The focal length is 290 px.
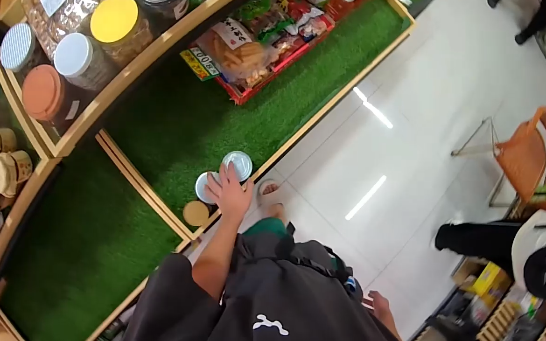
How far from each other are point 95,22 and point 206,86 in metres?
0.527

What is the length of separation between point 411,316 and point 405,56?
1864 mm

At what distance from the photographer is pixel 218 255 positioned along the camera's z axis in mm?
526

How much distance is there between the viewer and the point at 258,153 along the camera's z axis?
0.929 m

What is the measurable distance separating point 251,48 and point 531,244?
128.9 centimetres

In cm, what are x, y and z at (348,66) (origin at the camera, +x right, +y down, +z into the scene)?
(27.9, -38.8, 99.6)

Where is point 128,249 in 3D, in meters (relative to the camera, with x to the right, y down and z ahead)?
(-0.489, 0.271, 0.855)

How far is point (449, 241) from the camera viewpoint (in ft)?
5.108

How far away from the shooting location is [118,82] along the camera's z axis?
0.469 metres

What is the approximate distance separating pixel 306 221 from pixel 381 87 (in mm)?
985

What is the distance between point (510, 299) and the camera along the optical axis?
1.202 meters

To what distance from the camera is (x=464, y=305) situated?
143.9 centimetres

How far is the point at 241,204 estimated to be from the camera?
27.28 inches

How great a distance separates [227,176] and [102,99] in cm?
38.3

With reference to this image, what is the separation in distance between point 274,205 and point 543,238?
1336mm

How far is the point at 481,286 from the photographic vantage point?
137.8cm

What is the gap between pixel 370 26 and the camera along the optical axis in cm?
99.7

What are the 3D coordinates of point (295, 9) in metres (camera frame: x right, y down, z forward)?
(0.060, -0.505, 0.799)
